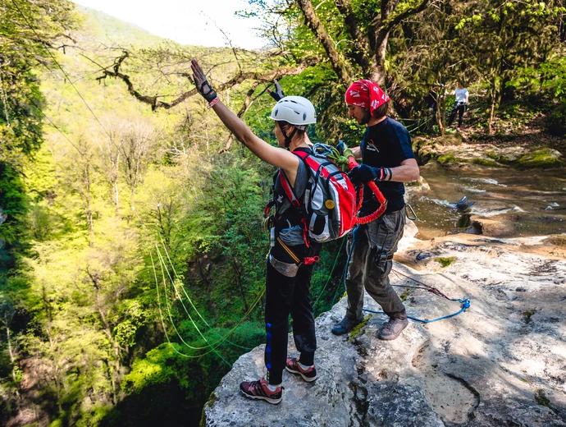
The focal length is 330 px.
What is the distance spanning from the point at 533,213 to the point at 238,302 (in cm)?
1484

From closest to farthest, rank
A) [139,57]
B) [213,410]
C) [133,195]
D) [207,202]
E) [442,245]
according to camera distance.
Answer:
[213,410], [442,245], [139,57], [207,202], [133,195]

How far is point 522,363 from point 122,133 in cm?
3075

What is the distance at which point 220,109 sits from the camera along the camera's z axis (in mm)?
1783

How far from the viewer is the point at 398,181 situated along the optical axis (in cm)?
245

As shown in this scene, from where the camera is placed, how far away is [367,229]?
9.31 feet

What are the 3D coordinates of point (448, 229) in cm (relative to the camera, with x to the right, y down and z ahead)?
(349, 34, 698)

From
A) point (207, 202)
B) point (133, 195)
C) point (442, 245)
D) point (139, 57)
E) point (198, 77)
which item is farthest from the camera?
point (133, 195)

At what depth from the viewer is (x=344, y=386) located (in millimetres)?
2760

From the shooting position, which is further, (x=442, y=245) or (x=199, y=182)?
(x=199, y=182)

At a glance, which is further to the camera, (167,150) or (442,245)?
(167,150)

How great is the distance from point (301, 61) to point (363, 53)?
168cm

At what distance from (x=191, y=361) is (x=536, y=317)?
1804 cm

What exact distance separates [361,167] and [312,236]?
0.62 meters

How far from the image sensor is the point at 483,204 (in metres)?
7.55

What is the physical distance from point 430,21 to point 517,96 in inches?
250

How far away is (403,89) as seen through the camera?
414 inches

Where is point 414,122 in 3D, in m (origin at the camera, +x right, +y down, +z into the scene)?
(5.32, -3.66, 13.34)

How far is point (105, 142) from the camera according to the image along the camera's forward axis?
2786cm

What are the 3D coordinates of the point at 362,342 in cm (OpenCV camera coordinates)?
(76, 123, 318)

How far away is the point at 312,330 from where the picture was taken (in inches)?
102

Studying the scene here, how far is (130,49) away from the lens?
27.1 ft

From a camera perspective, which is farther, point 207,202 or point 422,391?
point 207,202
